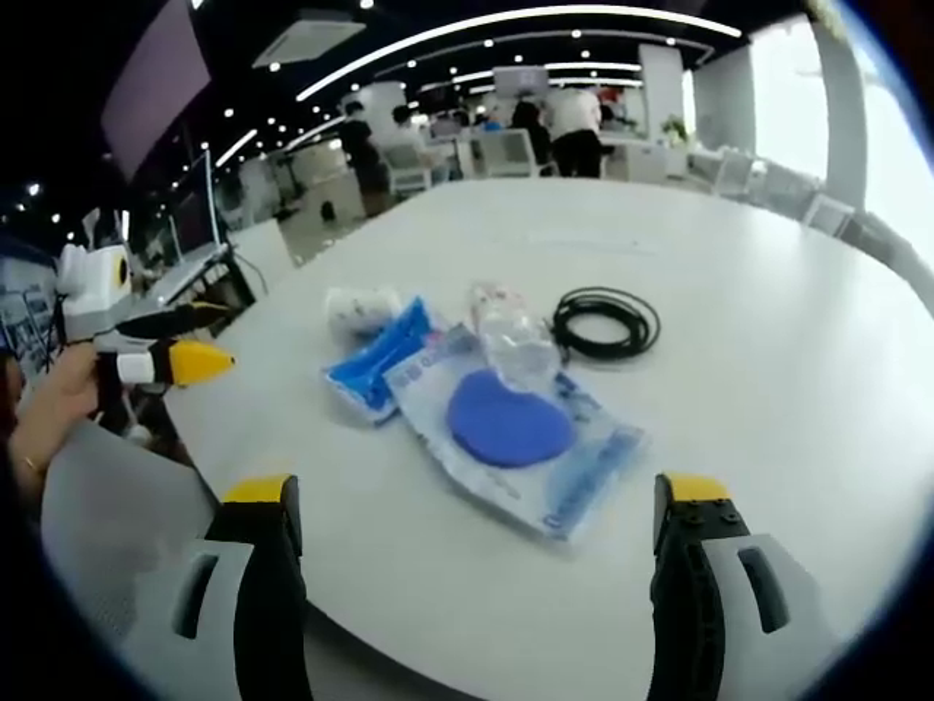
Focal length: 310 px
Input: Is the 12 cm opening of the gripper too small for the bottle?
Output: No
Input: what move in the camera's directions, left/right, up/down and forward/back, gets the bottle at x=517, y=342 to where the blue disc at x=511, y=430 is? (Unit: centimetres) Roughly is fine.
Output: Left: 1 cm, then down: 7 cm, then back: 2 cm
